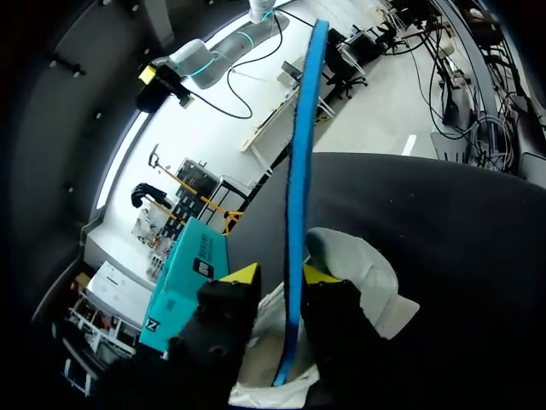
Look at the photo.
Prompt: Along the viewing direction, how far away is point (326, 148)? Roughly is fine.
Response: 2.2 m.

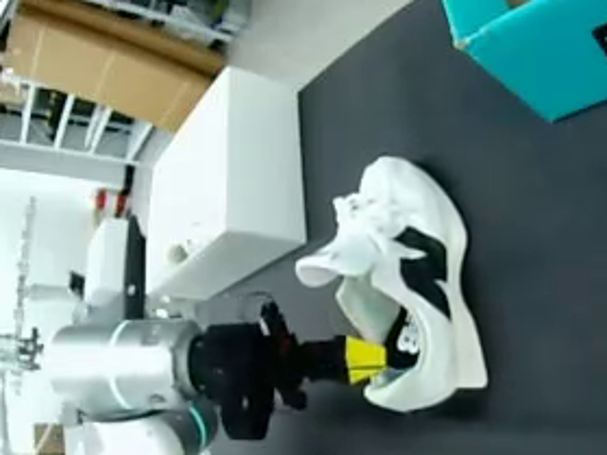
Prompt: Along the viewing direction, how far away is point (357, 360)? Roughly is fine.
Response: 0.4 m.

